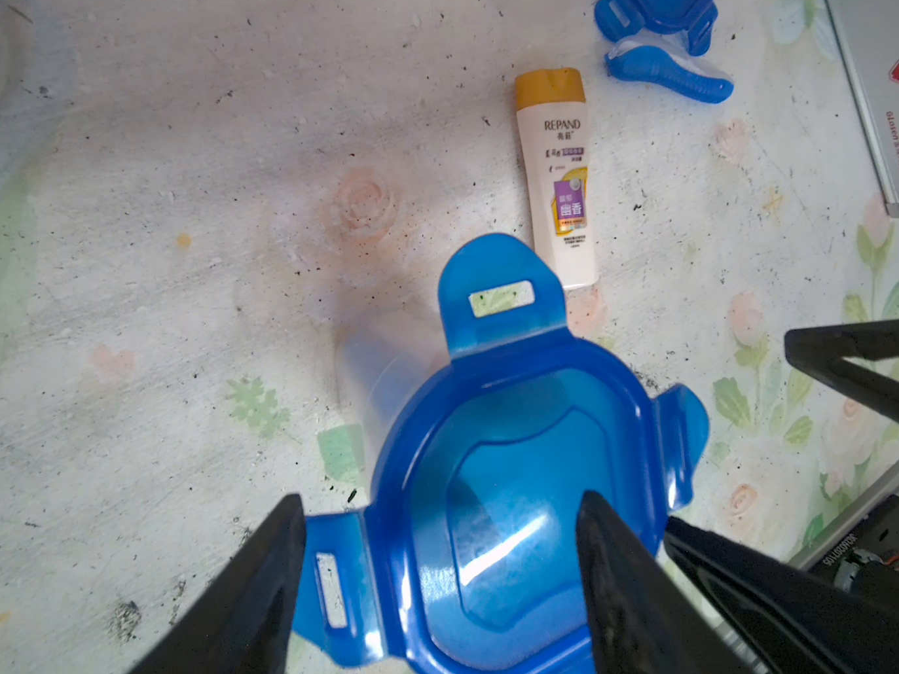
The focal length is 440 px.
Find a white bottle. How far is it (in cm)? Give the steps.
Location: (554, 129)
Opposite edges: (528, 183), (587, 175)
Apparent span = √((587 - 528)² + (183 - 175)²) = 60 px
True span ≈ 3.4 cm
Distance = focal length × true span / apparent span = 440 × 3.4 / 60 = 24.9 cm
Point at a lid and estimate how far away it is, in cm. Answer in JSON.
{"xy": [663, 1], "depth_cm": 29.4}
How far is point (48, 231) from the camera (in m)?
0.19
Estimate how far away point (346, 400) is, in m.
0.24
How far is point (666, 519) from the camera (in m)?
0.12
